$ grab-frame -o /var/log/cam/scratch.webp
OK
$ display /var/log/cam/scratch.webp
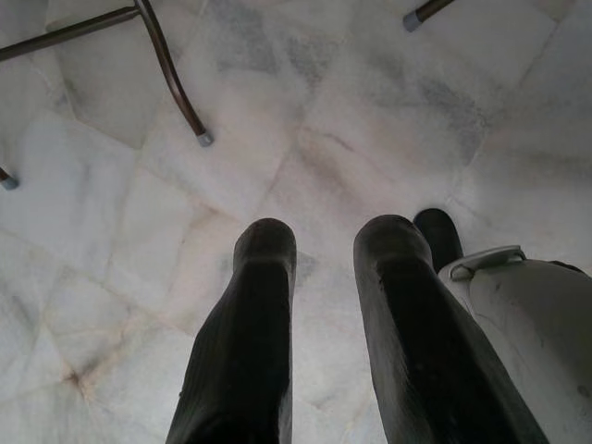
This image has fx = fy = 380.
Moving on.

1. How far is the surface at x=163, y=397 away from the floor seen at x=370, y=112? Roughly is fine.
25 inches
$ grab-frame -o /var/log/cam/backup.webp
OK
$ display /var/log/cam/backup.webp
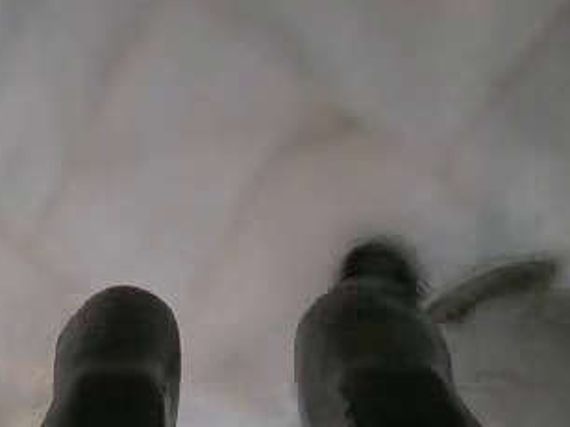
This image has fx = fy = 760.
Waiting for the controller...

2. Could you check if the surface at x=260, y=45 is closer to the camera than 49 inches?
Yes
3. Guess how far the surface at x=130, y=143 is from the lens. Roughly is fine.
24 inches
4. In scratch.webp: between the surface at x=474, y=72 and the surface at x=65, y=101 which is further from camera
The surface at x=65, y=101
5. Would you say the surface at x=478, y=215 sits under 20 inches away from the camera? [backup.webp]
No
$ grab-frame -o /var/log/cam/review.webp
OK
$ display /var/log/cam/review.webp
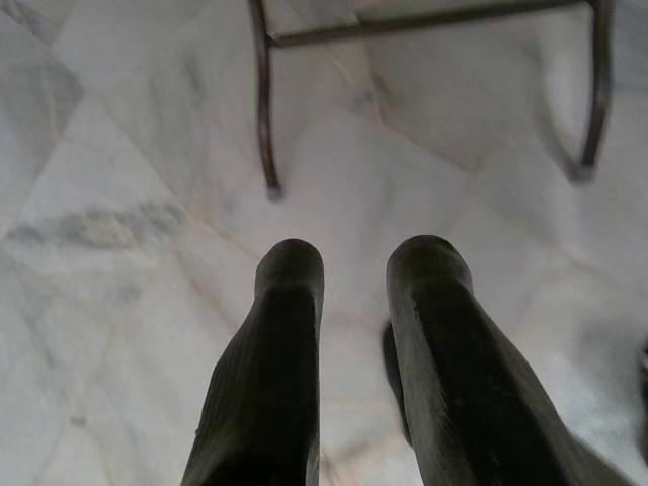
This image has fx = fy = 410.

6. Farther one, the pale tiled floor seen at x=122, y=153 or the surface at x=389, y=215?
The pale tiled floor seen at x=122, y=153
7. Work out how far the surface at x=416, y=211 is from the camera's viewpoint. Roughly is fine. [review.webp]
25 inches
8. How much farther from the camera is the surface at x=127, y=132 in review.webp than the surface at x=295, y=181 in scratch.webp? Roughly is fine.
5 inches
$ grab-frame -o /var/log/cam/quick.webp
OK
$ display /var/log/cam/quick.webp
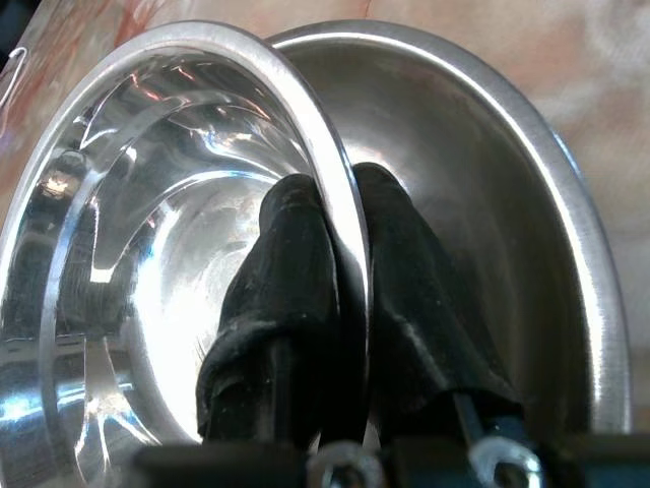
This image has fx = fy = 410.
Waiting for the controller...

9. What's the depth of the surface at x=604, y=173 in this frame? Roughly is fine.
4 inches
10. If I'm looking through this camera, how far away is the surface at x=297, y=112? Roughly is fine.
3 inches
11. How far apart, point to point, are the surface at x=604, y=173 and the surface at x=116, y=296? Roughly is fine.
6 inches
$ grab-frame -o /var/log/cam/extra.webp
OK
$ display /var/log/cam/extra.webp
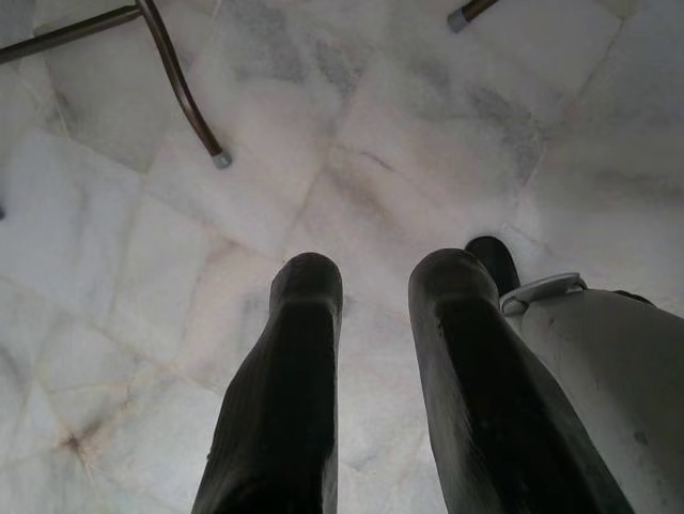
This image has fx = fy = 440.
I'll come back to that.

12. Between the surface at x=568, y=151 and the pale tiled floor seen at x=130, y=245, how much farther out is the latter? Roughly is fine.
5 inches
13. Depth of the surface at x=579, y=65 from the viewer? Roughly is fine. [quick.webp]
4 inches
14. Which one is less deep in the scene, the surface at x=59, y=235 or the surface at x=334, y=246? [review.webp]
The surface at x=334, y=246
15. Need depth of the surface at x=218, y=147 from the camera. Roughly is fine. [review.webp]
28 inches
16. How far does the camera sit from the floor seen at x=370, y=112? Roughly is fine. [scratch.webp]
24 inches
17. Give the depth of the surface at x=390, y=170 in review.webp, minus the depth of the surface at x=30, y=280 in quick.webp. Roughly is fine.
19 inches
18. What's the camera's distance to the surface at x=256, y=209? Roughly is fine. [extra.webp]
26 inches
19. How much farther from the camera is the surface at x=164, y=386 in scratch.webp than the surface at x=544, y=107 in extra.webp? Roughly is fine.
5 inches
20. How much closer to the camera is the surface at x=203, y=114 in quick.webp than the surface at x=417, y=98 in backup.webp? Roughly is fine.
19 inches
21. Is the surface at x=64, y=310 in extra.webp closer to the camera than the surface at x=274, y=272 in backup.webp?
No
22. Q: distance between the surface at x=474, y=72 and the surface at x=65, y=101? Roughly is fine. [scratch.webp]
30 inches
